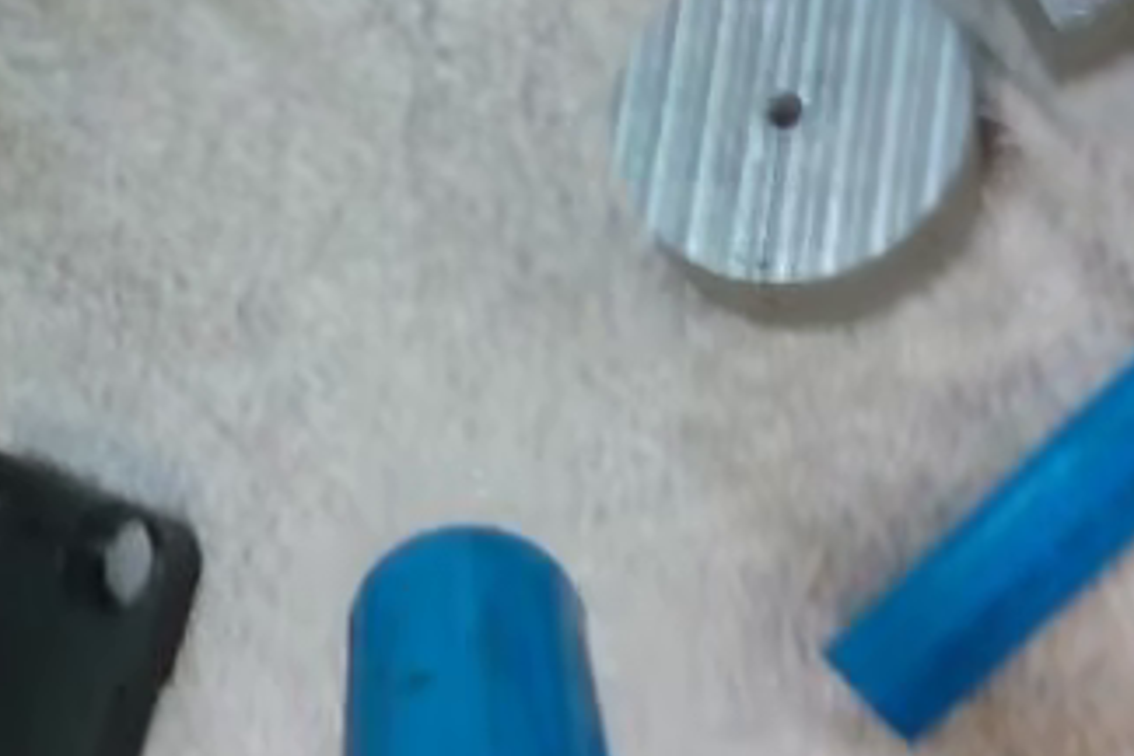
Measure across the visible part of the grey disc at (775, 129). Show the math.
True size ≈ 4.8 cm
Opposite edges: (617, 129), (974, 129)
Size in pixels = 974 - 617 = 357 px
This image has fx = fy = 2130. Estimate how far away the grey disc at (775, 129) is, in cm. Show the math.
Depth = focal length · true size / size in pixels = 2130 · 4.8 / 357 = 28.6 cm
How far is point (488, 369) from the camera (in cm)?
32.5
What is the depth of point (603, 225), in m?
0.32
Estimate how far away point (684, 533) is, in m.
0.31
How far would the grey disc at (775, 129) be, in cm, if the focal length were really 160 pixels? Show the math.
Depth = focal length · true size / size in pixels = 160 · 4.8 / 357 = 2.2 cm
